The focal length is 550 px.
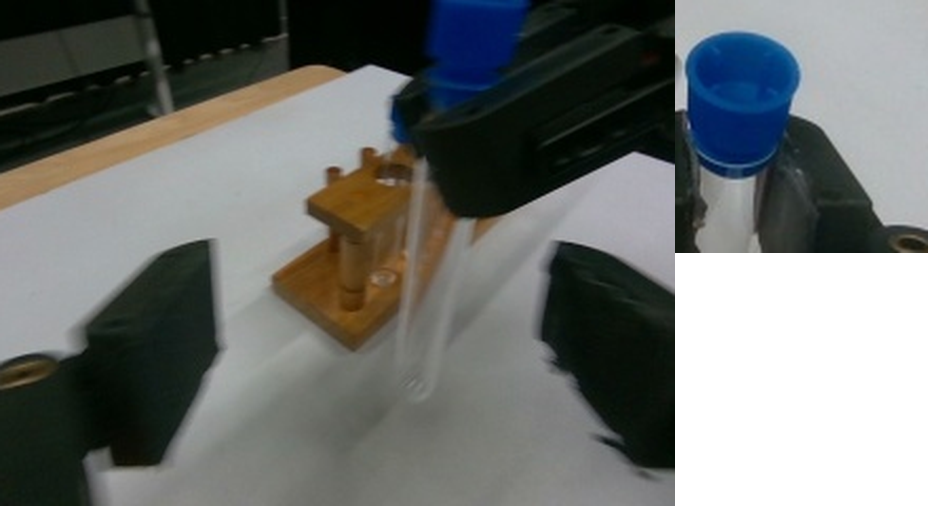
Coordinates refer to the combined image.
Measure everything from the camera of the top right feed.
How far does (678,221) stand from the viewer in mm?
70

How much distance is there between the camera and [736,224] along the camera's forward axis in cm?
8.8

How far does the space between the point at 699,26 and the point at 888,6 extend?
14.1 centimetres

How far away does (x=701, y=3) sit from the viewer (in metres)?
0.422

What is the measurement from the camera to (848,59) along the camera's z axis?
1.266 feet

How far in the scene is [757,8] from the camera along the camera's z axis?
421 mm

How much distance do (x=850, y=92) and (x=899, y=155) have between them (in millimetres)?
56

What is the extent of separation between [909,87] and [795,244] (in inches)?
11.78

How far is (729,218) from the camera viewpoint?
0.283 feet

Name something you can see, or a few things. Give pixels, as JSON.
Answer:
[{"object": "tube", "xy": [731, 246]}, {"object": "blue cap", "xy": [739, 97]}]

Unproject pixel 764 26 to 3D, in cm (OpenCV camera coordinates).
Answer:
(-2.8, -7.3, 40.6)

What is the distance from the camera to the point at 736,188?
8.2cm

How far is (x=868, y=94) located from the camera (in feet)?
1.187

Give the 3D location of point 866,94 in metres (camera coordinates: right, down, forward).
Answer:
(0.038, -0.020, 0.361)
